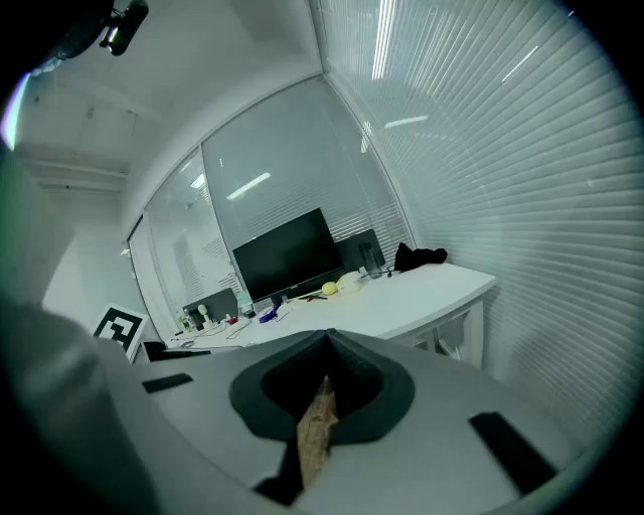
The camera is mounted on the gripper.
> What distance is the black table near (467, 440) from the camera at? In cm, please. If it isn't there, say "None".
None
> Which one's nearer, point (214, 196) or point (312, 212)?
Point (312, 212).
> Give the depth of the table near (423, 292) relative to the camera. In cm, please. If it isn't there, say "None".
45.0 centimetres.
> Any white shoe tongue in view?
No.
